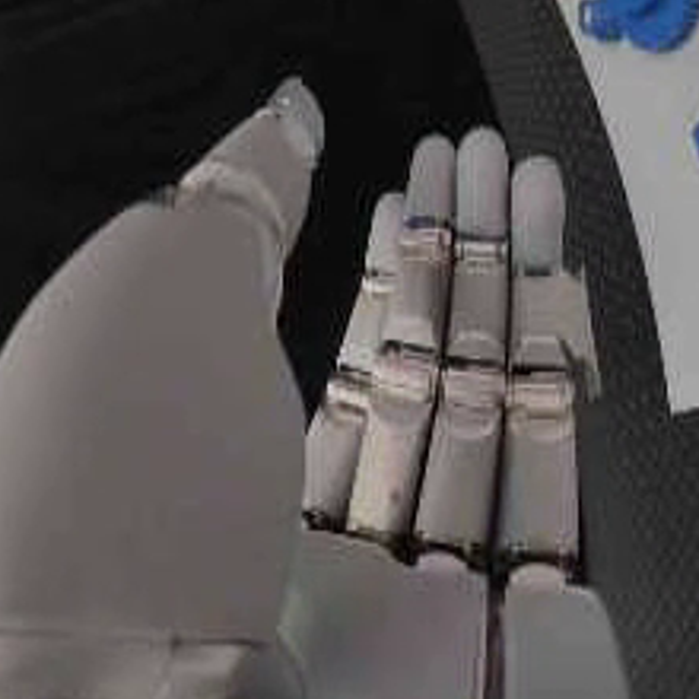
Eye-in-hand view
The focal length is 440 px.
* **depth order pixel <30, 185> vs pixel <157, 17> - farther:** pixel <157, 17>
* **pixel <20, 230> distance to camera (cm):** 75
* **camera distance difference pixel <11, 100> vs pixel <570, 100> (cm):** 60
* **sensor-to-pixel <262, 65> distance (cm):** 87
* **depth to pixel <39, 17> (cm):** 95
